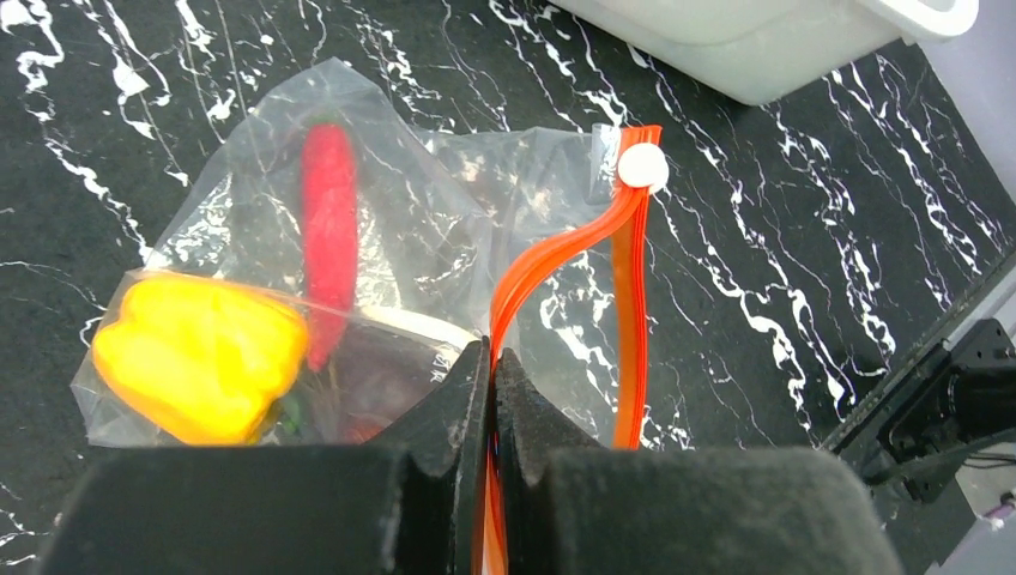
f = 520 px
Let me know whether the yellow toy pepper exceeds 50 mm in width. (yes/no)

yes

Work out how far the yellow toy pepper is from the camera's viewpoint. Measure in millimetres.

220 mm

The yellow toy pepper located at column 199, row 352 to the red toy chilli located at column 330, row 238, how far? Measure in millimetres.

107 mm

